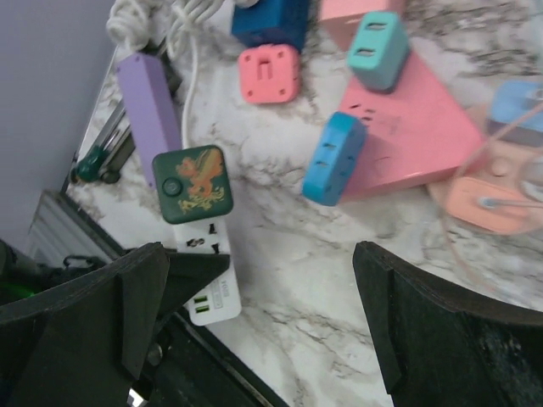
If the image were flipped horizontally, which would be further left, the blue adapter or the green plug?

the blue adapter

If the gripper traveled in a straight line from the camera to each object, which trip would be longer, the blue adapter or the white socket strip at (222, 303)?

the white socket strip

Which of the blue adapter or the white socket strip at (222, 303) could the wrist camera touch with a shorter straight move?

the blue adapter

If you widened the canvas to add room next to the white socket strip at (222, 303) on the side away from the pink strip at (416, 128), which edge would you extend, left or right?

left

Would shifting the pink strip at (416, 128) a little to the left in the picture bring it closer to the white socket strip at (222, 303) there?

yes

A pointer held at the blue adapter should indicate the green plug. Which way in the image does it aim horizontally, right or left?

left

